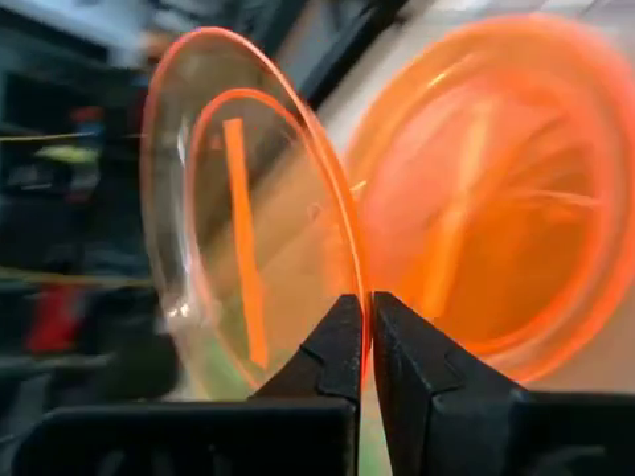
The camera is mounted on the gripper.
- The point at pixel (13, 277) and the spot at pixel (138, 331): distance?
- About 2309 mm.
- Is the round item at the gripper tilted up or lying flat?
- It is tilted up on its edge.
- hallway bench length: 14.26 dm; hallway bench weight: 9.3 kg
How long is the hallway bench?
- The hallway bench is 14.26 dm long.
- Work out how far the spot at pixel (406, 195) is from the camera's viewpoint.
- About 222 mm.
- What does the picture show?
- A dark gripper is at the rim of a see-through round item with an orange edge, with a similar orange item behind it and a blurry, cluttered background.
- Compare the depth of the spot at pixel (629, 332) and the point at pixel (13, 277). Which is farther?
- The point at pixel (13, 277).
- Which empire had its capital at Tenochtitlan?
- The Aztec Empire
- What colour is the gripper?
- The gripper is black.
